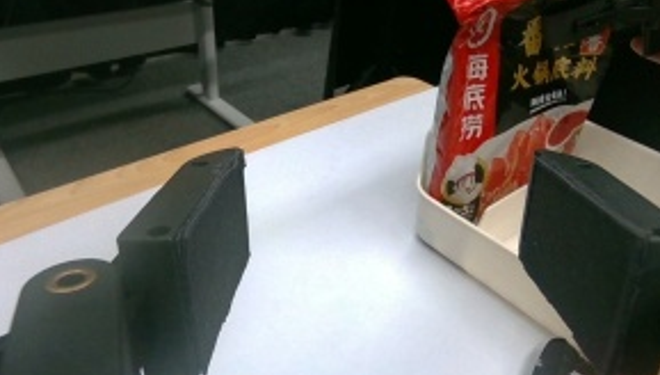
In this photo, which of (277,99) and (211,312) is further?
(277,99)

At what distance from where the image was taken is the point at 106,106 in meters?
1.950

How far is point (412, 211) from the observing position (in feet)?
1.413

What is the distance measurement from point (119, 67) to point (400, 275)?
80.83 inches

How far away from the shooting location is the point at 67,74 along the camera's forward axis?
203.1cm

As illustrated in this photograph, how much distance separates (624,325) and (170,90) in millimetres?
2182

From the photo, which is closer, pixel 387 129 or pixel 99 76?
pixel 387 129

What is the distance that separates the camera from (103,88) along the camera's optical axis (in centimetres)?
206.7

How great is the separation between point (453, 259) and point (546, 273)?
11.00 inches

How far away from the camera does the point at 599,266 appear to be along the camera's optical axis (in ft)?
0.263

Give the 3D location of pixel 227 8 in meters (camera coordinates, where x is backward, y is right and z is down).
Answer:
(-2.401, -0.481, -0.843)

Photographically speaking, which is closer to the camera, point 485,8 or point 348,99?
point 485,8

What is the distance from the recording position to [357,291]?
34.9 centimetres

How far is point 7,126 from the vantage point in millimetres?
1776

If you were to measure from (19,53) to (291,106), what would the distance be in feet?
2.990

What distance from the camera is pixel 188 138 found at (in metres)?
1.795

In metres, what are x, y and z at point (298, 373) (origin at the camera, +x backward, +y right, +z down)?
(-0.292, -0.019, 0.111)

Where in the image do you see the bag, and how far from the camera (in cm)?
(510, 81), 33.5 cm
